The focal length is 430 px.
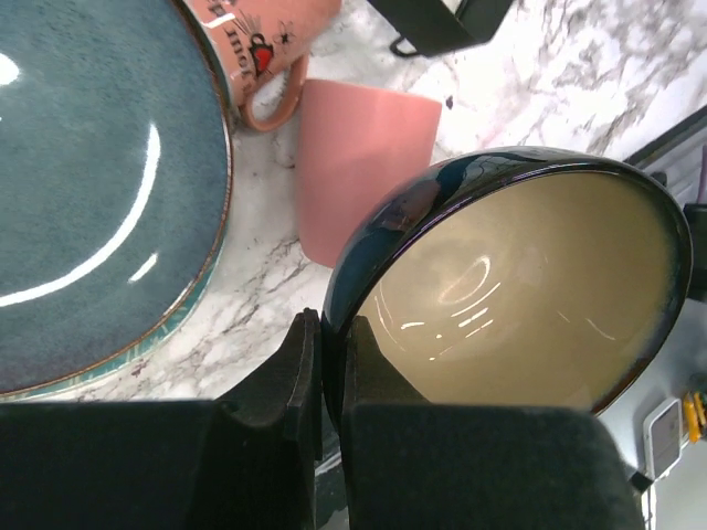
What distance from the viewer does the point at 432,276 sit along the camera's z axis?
0.524ft

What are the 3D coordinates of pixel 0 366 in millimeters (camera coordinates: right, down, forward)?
(-162, 43, 194)

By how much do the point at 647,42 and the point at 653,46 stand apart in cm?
1.1

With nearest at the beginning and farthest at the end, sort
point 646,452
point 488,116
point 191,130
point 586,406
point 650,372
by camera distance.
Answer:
point 586,406 → point 191,130 → point 488,116 → point 650,372 → point 646,452

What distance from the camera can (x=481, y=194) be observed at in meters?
0.102

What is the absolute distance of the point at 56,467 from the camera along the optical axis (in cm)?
3.0

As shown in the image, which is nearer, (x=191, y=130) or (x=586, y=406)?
(x=586, y=406)

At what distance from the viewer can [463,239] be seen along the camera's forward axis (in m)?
0.154

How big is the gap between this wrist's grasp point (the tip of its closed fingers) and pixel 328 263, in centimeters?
11.3

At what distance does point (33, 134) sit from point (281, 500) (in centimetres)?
20.4

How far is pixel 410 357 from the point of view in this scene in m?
0.167

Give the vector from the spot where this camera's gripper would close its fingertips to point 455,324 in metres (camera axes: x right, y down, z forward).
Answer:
(0.046, 0.002, 0.022)

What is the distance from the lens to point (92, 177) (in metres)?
0.201

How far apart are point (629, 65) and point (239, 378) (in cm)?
47.6

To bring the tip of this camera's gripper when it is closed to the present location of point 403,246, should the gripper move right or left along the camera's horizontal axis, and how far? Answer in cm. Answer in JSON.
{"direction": "right", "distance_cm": 1.8}

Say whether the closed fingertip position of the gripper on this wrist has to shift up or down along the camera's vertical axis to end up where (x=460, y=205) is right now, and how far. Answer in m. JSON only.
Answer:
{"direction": "up", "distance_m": 0.034}

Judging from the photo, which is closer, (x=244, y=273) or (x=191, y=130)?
(x=191, y=130)

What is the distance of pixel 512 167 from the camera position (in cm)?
10.6

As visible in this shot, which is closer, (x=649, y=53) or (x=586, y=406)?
(x=586, y=406)

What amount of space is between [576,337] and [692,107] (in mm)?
518

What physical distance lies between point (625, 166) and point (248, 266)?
23.2 cm

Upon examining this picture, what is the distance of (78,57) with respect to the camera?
0.607ft

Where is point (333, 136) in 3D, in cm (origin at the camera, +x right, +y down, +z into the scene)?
(-1.3, -7.1, 22.9)

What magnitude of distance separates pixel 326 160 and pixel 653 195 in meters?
0.157

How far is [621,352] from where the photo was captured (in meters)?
0.160

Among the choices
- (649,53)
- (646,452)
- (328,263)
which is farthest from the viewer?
(646,452)

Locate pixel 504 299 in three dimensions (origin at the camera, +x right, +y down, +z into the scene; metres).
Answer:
(0.057, 0.011, 0.168)
